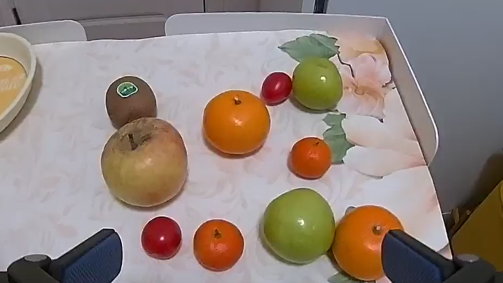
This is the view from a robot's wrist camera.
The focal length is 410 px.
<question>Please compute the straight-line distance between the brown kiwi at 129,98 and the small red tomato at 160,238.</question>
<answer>144 mm</answer>
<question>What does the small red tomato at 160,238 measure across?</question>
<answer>31 mm</answer>
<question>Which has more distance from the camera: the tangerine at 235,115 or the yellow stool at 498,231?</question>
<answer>the yellow stool</answer>
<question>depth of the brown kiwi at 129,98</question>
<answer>374 mm</answer>
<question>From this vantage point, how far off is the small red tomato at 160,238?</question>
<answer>298 mm</answer>
